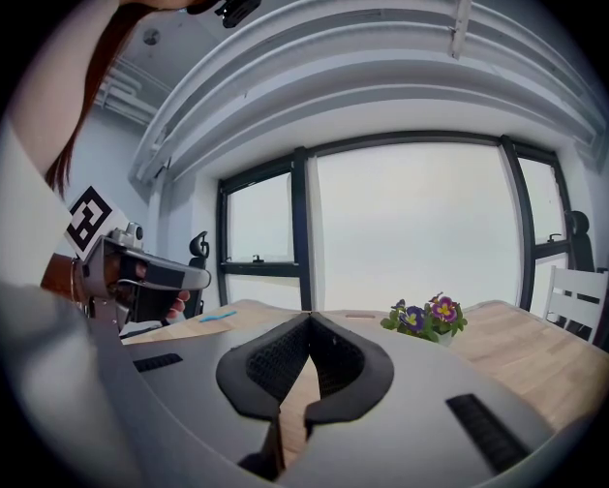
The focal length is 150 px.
larger camera distance the spot at <441, 261> or the blue marker seen at <218, 315>:
spot at <441, 261>
the spot at <423, 200> depth (inches):
29.0
depth order the spot at <306, 278> vs the spot at <205, 321> - farther:
spot at <306, 278>
